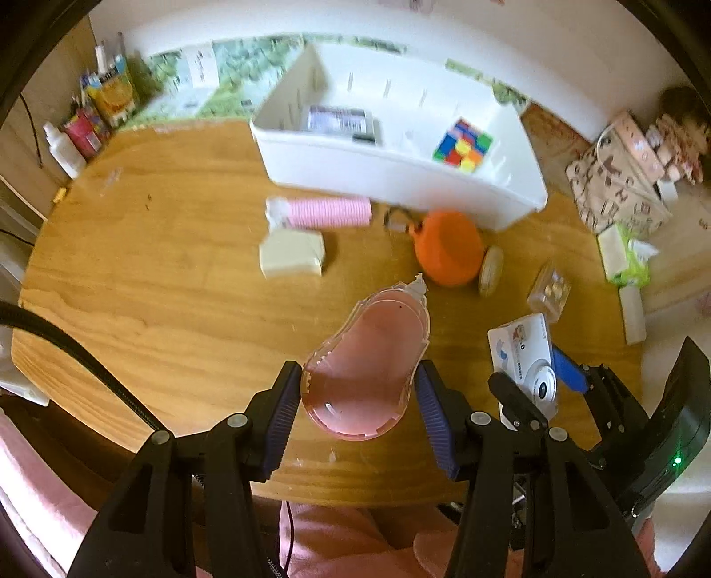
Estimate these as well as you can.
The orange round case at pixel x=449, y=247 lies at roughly twenty-three centimetres from the camera.
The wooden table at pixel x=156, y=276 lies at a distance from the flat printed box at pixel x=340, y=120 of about twenty-seven centimetres.
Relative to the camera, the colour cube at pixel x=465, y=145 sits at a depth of twenty-seven centimetres.
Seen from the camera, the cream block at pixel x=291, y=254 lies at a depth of twenty-three centimetres.
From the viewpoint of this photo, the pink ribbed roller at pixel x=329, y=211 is twenty-five centimetres away.
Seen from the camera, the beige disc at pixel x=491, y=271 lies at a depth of twenty-four centimetres.
